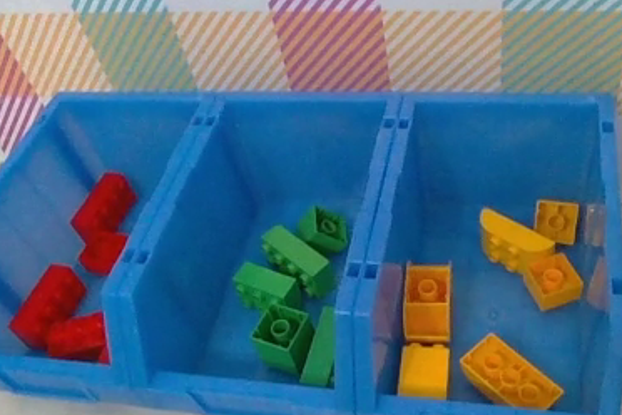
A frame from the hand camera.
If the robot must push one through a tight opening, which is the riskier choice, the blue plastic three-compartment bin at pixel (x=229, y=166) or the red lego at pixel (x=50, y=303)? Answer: the blue plastic three-compartment bin
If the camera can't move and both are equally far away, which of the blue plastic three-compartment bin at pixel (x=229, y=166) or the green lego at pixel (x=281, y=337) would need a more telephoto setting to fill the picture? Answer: the green lego
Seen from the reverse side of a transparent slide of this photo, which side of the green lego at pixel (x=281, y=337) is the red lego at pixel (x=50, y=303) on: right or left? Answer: right
